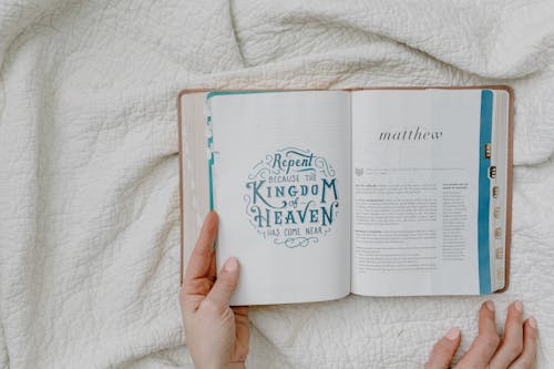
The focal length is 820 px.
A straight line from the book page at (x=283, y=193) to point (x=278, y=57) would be 15.6 centimeters long.
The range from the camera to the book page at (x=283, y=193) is 85.6 centimeters.
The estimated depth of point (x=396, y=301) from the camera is 91.6 centimeters.
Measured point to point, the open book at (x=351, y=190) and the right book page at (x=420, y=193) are 7.4 centimeters apart.
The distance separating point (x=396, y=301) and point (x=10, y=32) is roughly 50.6 centimeters.
